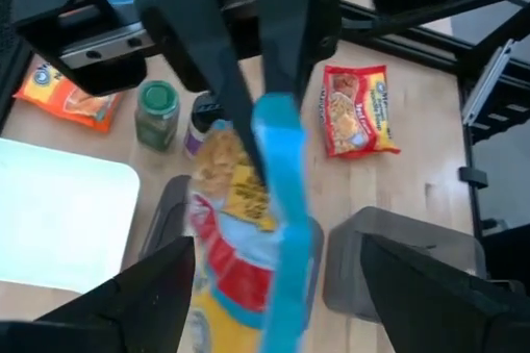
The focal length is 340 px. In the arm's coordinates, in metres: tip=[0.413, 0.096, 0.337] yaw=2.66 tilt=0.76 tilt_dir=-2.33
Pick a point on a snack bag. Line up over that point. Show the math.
Snack bag: at (257, 208)
Going straight down, the gripper lands at: (275, 245)
Error right in the picture ≈ -0.003 m
Error up in the picture ≈ 0.014 m
Picture right, in the arm's axes = (cos(yaw), sin(yaw)) = (cos(2.66), sin(2.66)) = (-0.886, 0.463)
Picture up, in the arm's axes = (-sin(yaw), cos(yaw)) = (-0.463, -0.886)
Move = error right × picture right + error up × picture up = -0.003 × (-0.886, 0.463) + 0.014 × (-0.463, -0.886) = (-0.004, -0.014) m
New position = tip + move = (0.413, 0.096) + (-0.004, -0.014) = (0.409, 0.082) m
Distance to move = √((-0.004)² + (-0.014)²) = 0.015 m
Lined up already (within 0.02 m)? 0.015 < 0.02, so yes
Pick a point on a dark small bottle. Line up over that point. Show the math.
Dark small bottle: at (205, 114)
Going straight down, the gripper lands at: (275, 245)
Error right in the picture ≈ 0.001 m
Error up in the picture ≈ 0.191 m
Picture right, in the arm's axes = (cos(yaw), sin(yaw)) = (cos(2.66), sin(2.66)) = (-0.886, 0.463)
Picture up, in the arm's axes = (-sin(yaw), cos(yaw)) = (-0.463, -0.886)
Move = error right × picture right + error up × picture up = 0.001 × (-0.886, 0.463) + 0.191 × (-0.463, -0.886) = (-0.089, -0.169) m
New position = tip + move = (0.413, 0.096) + (-0.089, -0.169) = (0.324, -0.073) m
Distance to move = √((-0.089)² + (-0.169)²) = 0.191 m
Lined up already (within 0.02 m)? 0.191 ≥ 0.02, so no
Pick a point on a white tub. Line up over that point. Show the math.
White tub: at (18, 213)
Going straight down, the gripper lands at: (275, 245)
Error right in the picture ≈ -0.199 m
Error up in the picture ≈ 0.090 m
Picture right, in the arm's axes = (cos(yaw), sin(yaw)) = (cos(2.66), sin(2.66)) = (-0.886, 0.463)
Picture up, in the arm's axes = (-sin(yaw), cos(yaw)) = (-0.463, -0.886)
Move = error right × picture right + error up × picture up = -0.199 × (-0.886, 0.463) + 0.090 × (-0.463, -0.886) = (0.135, -0.172) m
New position = tip + move = (0.413, 0.096) + (0.135, -0.172) = (0.548, -0.076) m
Distance to move = √(0.135² + (-0.172)²) = 0.219 m
Lined up already (within 0.02 m)? 0.219 ≥ 0.02, so no
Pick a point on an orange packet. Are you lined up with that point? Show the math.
Orange packet: at (65, 92)
Going straight down, the gripper lands at: (275, 245)
Error right in the picture ≈ -0.171 m
Error up in the picture ≈ 0.246 m
Picture right, in the arm's axes = (cos(yaw), sin(yaw)) = (cos(2.66), sin(2.66)) = (-0.886, 0.463)
Picture up, in the arm's axes = (-sin(yaw), cos(yaw)) = (-0.463, -0.886)
Move = error right × picture right + error up × picture up = -0.171 × (-0.886, 0.463) + 0.246 × (-0.463, -0.886) = (0.038, -0.297) m
New position = tip + move = (0.413, 0.096) + (0.038, -0.297) = (0.451, -0.201) m
Distance to move = √(0.038² + (-0.297)²) = 0.299 m
Lined up (within 0.02 m)? 0.299 ≥ 0.02, so no
